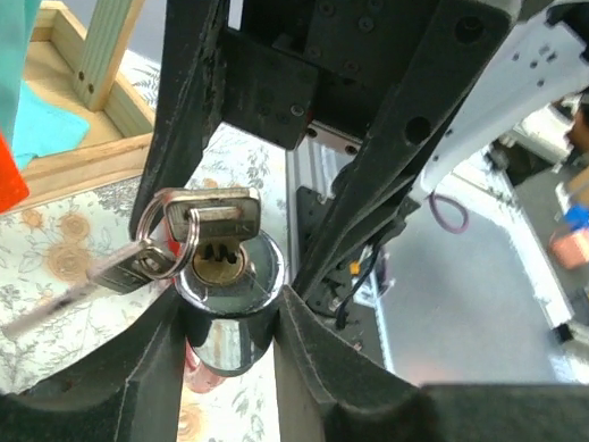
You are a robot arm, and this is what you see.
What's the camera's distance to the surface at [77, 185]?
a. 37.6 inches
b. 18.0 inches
b
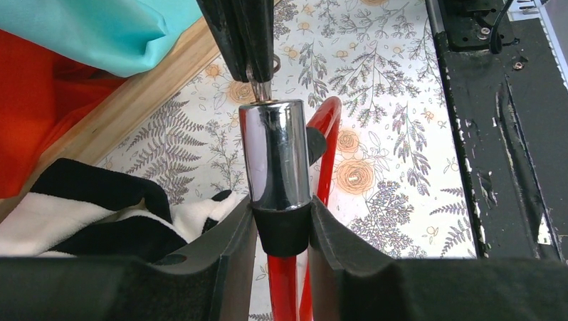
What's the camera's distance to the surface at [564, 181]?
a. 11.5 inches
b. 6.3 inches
a
